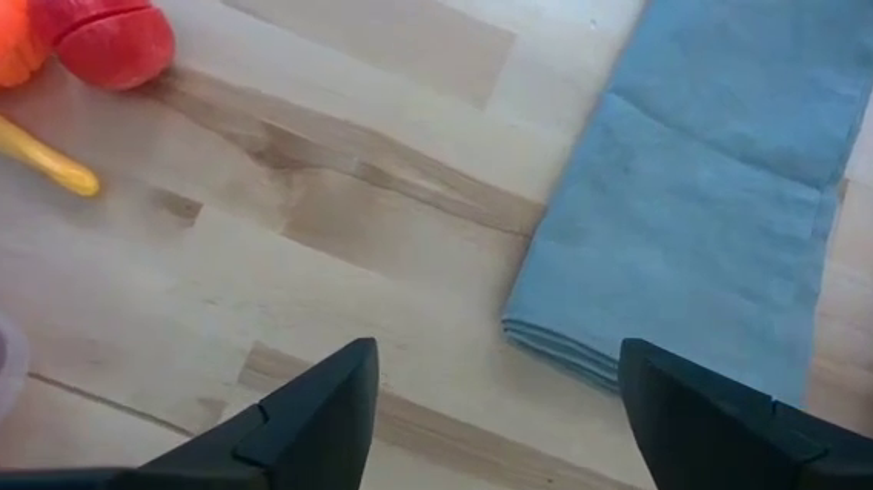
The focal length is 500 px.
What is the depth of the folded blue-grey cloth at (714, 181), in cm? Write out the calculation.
Actual size ≈ 12.4 cm
Endpoints: (574, 146), (834, 211)
Size in pixels = √((834 - 574)² + (211 - 146)²) = 268 px
Distance = focal length × actual size / size in pixels = 500 × 12.4 / 268 = 23.1 cm
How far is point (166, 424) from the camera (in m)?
0.20
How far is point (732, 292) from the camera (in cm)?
22.1
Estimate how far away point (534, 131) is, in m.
0.23
